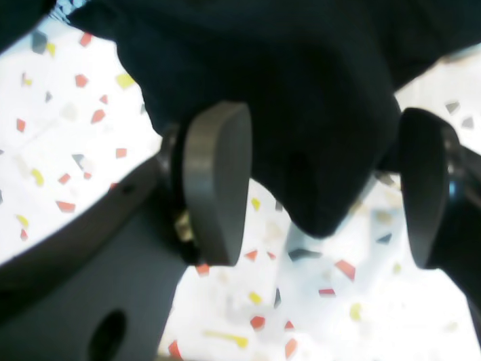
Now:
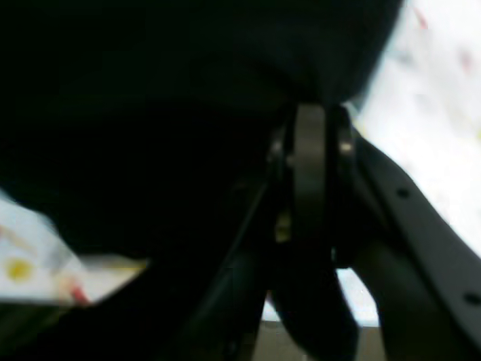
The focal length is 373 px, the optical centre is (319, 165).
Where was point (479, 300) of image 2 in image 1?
on the gripper
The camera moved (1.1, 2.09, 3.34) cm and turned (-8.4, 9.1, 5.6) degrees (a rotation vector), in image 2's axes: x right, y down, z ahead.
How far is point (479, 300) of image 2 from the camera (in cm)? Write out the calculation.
Match in image 1: it moves with the camera, so can't triangulate
Depth by eye ≈ 5.6 cm
